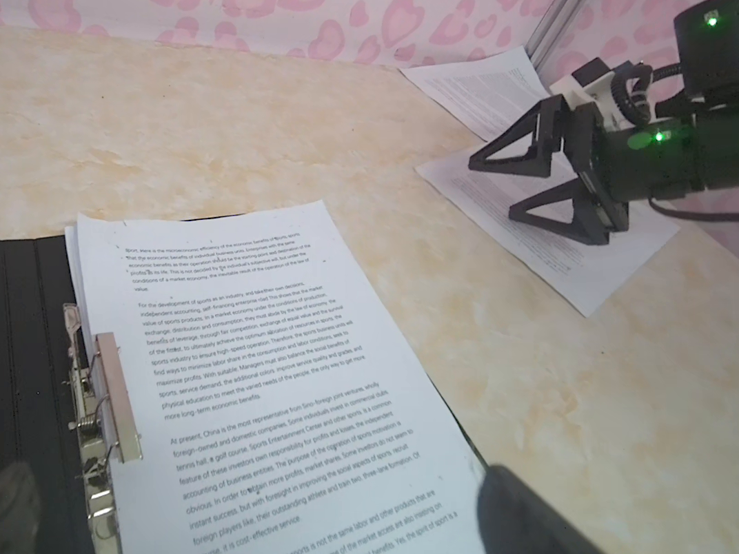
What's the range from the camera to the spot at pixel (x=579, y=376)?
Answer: Roughly 419 millimetres
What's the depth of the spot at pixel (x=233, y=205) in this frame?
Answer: Roughly 377 millimetres
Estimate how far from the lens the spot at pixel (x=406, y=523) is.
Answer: Roughly 272 millimetres
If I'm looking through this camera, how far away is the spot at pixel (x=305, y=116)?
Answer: Roughly 522 millimetres
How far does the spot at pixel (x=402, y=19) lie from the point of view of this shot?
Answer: Roughly 716 millimetres
